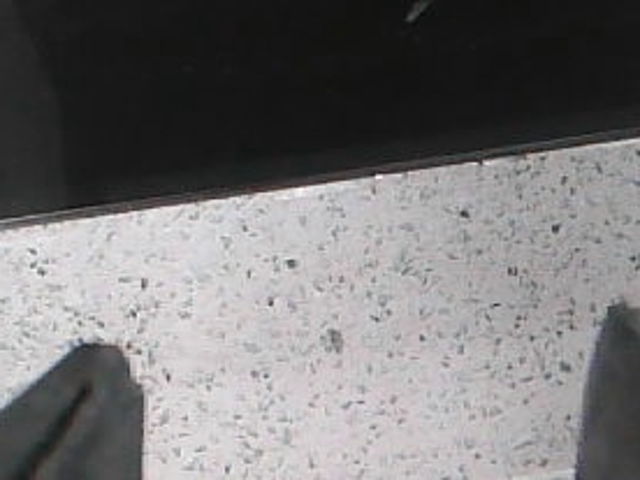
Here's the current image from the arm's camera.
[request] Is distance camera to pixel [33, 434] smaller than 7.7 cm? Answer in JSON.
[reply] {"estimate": false}
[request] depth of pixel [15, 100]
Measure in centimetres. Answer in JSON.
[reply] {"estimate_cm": 30.7}
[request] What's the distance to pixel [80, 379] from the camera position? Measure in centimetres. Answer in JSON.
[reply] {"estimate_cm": 10.8}
